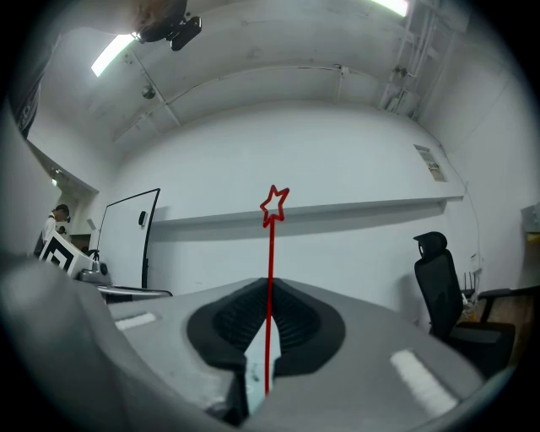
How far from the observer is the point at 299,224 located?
952 mm

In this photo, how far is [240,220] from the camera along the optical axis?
1.00 meters

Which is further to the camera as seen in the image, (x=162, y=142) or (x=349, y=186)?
(x=162, y=142)

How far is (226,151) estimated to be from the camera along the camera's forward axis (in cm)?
110.4

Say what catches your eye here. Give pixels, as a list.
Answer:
- star stick (271,278)

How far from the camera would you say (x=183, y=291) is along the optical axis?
841 millimetres

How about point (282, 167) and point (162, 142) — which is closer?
point (282, 167)

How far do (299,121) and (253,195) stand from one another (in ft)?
3.31

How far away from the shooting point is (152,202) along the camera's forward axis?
81.6 cm

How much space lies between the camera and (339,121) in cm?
115.0

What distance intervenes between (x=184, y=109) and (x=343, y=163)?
2153 millimetres

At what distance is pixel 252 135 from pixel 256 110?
0.57 metres

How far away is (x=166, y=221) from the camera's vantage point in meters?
0.93

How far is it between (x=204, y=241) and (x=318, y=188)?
0.98 m

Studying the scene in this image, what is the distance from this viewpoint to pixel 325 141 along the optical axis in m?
1.04

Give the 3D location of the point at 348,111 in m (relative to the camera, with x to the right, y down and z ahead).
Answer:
(0.990, -1.310, 1.225)

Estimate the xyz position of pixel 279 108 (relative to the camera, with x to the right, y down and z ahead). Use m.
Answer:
(0.108, -1.313, 1.320)

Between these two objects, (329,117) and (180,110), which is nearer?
(329,117)
